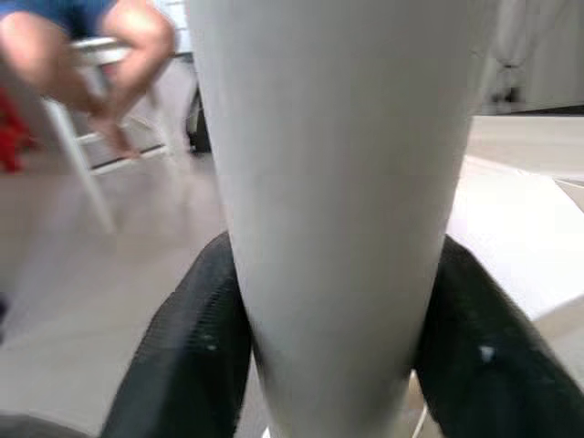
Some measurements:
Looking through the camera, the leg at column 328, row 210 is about 0.052 meters away.
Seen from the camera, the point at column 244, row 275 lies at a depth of 0.062 meters.
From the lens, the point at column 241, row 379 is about 0.062 meters away.
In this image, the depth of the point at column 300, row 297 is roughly 0.057 meters.
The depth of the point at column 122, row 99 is 1.017 meters.
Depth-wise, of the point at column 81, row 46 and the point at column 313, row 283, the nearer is the point at column 313, row 283.
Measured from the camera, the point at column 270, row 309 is 0.061 meters away.
